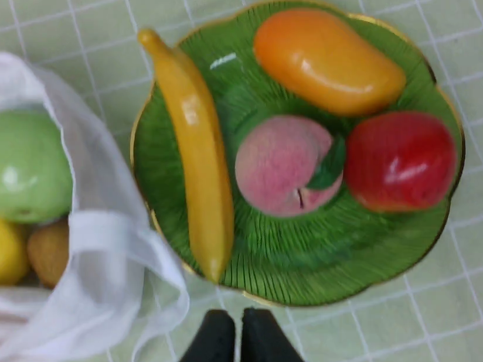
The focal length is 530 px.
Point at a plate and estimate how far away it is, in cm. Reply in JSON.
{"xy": [307, 270], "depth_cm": 41.5}
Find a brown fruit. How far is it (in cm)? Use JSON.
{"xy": [49, 252], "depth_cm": 35.7}
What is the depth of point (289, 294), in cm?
39.2
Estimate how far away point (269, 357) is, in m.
0.092
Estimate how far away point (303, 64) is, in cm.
39.1
